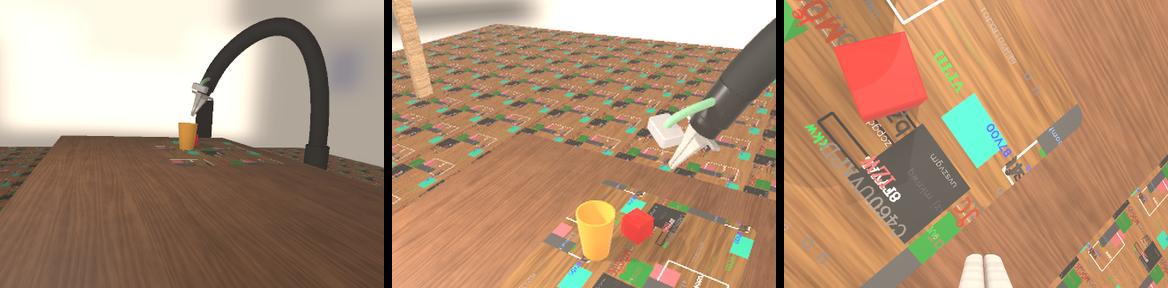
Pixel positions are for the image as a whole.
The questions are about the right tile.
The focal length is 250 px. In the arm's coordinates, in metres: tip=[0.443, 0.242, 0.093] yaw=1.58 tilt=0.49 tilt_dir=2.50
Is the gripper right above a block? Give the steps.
Block: at (881, 75)
Where the gripper would land: (933, 200)
Error right in the picture ≈ -0.041 m
Error up in the picture ≈ 0.086 m
Picture right, in the arm's axes = (cos(yaw), sin(yaw)) = (cos(1.58), sin(1.58)) = (-0.009, 1.000)
Picture up, in the arm's axes = (-sin(yaw), cos(yaw)) = (-1.000, -0.009)
Move = error right × picture right + error up × picture up = -0.041 × (-0.009, 1.000) + 0.086 × (-1.000, -0.009) = (-0.086, -0.042) m
New position = tip + move = (0.443, 0.242) + (-0.086, -0.042) = (0.357, 0.200) m
Length of the move = √((-0.086)² + (-0.042)²) = 0.096 m
Lined up (within 0.02 m)? 0.096 ≥ 0.02, so no
